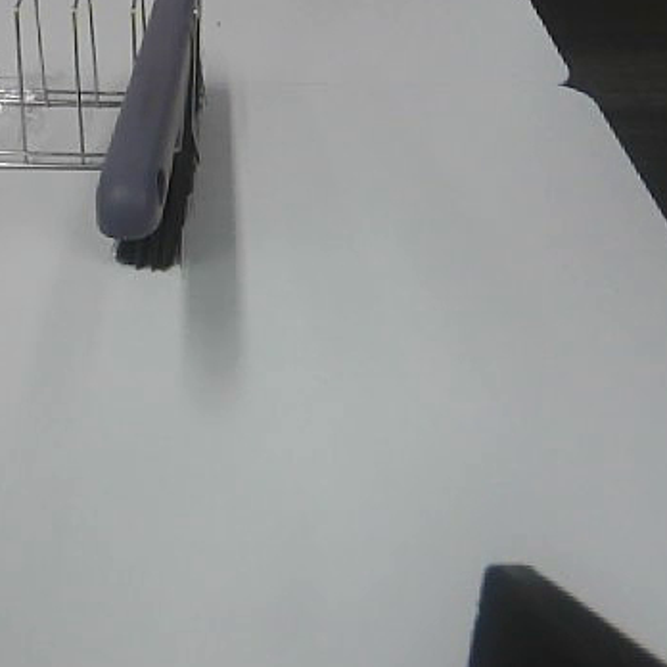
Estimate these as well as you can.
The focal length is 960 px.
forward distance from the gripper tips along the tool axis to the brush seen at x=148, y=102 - 41.5 cm
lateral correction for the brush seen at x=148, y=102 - Left
